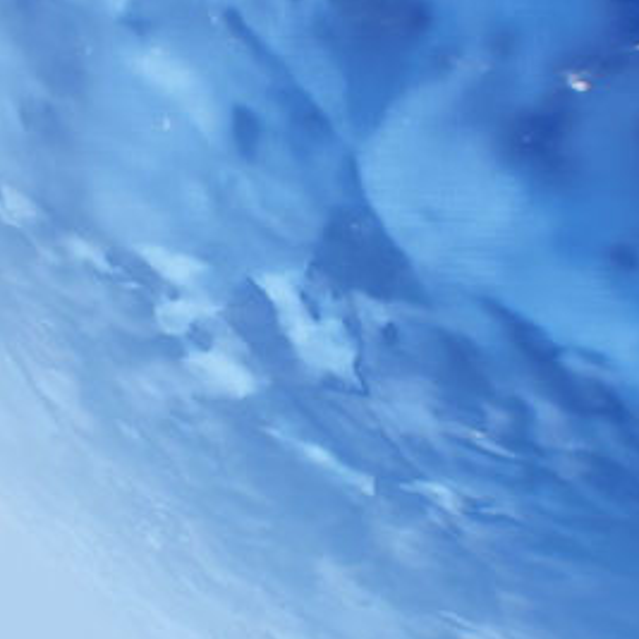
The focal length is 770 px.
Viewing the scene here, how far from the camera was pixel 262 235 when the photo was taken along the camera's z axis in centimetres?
1195

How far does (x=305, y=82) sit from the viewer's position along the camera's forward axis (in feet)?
30.3

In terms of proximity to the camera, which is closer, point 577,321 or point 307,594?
point 577,321

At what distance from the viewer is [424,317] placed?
11085mm

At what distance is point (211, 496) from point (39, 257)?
8.86 meters

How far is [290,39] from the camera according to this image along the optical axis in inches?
349

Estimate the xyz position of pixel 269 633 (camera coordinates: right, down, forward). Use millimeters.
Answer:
(-2066, 11759, 29485)

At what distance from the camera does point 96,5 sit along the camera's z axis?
10.4 meters

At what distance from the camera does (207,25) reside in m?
9.45

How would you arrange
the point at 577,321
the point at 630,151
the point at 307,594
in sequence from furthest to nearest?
the point at 307,594 > the point at 577,321 > the point at 630,151

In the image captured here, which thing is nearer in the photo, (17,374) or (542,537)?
(542,537)

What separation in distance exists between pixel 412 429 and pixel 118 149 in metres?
6.90

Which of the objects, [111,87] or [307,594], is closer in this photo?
[111,87]

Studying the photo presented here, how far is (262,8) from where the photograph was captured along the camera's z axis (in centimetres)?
879

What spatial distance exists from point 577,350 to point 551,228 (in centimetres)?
186

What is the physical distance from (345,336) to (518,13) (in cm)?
633

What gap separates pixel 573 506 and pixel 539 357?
313 centimetres

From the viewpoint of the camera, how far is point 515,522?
13.5 m

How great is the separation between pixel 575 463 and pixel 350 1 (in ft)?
23.4

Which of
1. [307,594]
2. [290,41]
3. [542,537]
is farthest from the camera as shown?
[307,594]

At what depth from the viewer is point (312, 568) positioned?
843 inches

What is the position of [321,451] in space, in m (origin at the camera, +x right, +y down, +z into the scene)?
(-0.04, 2.66, 16.01)

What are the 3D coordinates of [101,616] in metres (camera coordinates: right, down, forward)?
(-17.34, 23.17, 59.60)
